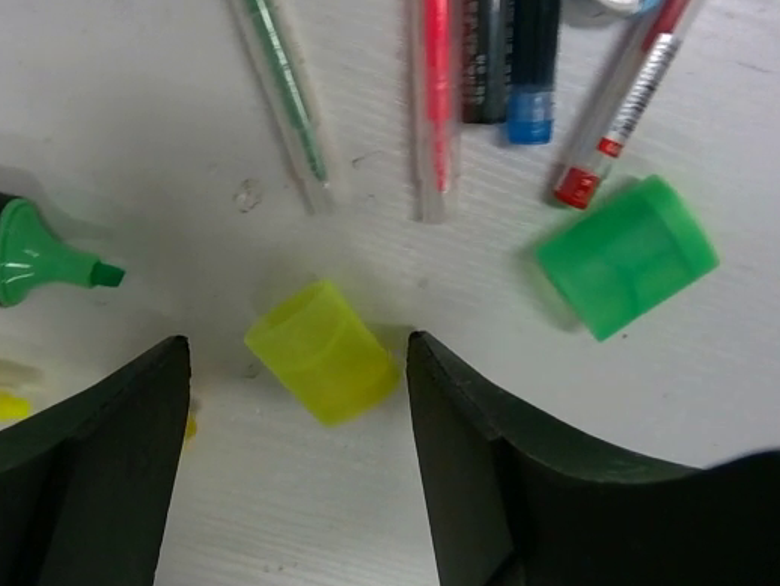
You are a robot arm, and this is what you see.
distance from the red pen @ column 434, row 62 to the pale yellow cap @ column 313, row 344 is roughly 7 cm
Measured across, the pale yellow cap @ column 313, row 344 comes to 3 cm.
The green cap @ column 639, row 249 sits 13 cm from the camera.
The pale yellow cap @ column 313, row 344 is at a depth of 14 cm.
